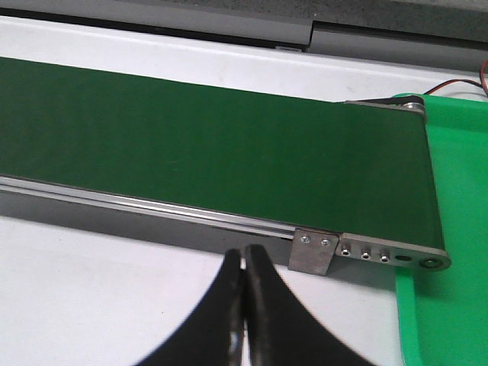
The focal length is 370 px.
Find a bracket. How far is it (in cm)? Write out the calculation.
Location: (314, 250)
Edge pixels: (291, 247), (333, 255)
Size in pixels = sqrt((333 - 291)^2 + (255 - 247)^2) = 43 px
Physical size: about 3.4 cm
Depth = focal length * physical size / size in pixels = 370 * 3.4 / 43 = 29.3 cm
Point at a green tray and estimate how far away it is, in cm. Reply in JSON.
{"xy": [457, 191], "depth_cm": 39.0}
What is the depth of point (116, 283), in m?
0.331
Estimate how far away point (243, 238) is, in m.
0.314
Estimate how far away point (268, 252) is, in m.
0.329
